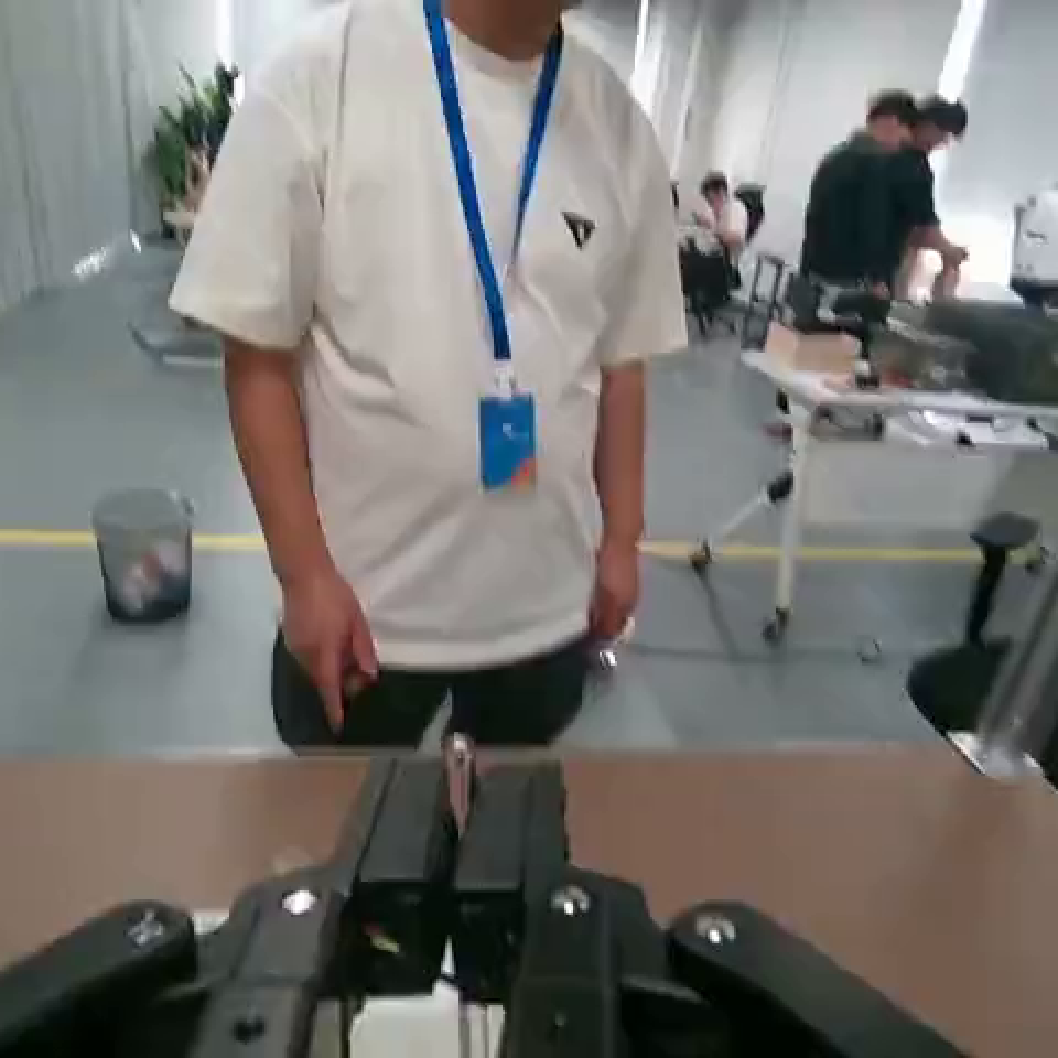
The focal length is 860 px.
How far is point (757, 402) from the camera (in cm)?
510.4
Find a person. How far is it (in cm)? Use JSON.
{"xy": [446, 375], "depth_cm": 77.2}
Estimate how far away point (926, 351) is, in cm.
235.4
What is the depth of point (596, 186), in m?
0.805
